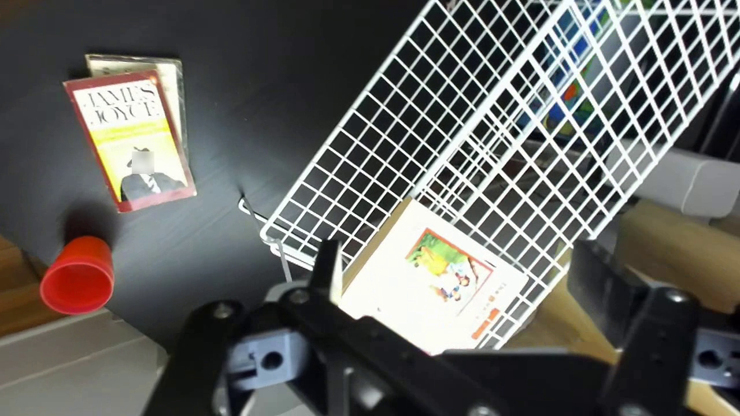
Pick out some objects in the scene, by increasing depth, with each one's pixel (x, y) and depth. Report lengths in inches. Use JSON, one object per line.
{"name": "old paperback book", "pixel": [426, 279], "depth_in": 15.6}
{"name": "old paperback book", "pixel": [126, 120], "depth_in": 21.9}
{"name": "red plastic cup", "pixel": [80, 281], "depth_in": 23.0}

